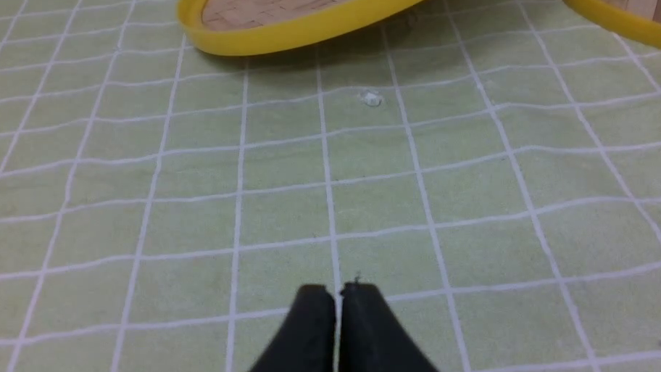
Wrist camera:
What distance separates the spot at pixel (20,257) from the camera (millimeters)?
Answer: 318 mm
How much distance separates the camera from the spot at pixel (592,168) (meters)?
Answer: 0.328 m
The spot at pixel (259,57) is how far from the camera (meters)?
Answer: 0.429 m
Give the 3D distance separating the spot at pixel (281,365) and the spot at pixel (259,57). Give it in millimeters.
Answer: 361 mm
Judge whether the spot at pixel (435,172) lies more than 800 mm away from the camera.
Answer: No
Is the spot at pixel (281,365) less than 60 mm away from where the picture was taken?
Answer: No
